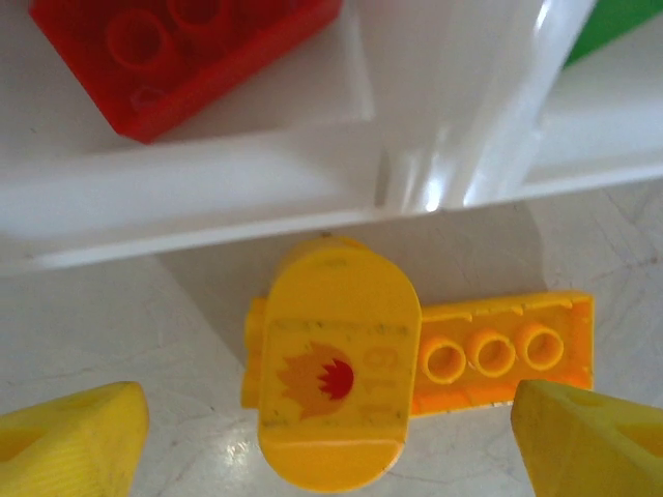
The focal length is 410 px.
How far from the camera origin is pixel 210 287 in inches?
4.89

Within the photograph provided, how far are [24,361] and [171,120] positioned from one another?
86 mm

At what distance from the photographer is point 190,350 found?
0.414 ft

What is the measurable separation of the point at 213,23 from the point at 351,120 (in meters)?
0.046

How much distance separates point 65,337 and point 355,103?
0.366 ft

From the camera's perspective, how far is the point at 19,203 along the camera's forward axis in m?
0.073

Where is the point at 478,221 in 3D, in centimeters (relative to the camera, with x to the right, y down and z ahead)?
(4.9, -0.9, 13.1)

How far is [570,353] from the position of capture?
0.127 metres

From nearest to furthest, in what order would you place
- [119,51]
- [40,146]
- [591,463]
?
[591,463] → [119,51] → [40,146]

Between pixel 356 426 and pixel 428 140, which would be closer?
pixel 428 140

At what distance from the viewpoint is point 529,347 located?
126 mm

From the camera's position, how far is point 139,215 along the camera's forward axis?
81 mm

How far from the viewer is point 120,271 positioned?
121mm

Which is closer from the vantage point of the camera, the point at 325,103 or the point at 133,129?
the point at 133,129

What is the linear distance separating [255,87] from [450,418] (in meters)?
0.124

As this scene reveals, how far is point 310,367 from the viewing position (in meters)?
0.098

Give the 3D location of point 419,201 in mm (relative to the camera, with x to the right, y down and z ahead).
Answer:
(21, -11, 92)

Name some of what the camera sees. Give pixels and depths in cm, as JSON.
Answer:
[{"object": "orange lego plate", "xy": [497, 352], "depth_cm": 12.4}, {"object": "red lego", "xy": [186, 52], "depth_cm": 9.2}]
